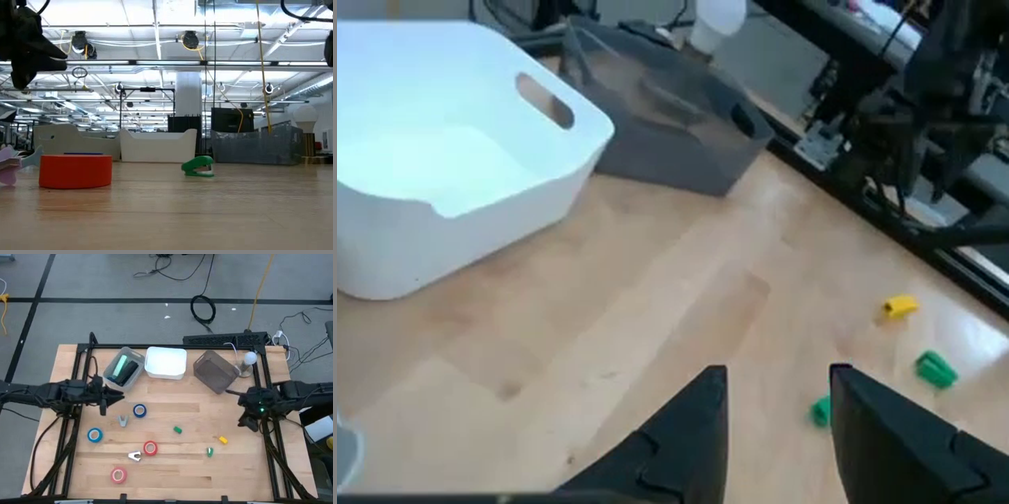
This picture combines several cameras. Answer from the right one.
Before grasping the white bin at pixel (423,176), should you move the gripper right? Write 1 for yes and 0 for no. 0
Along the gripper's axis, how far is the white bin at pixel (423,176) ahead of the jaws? 26.3 cm
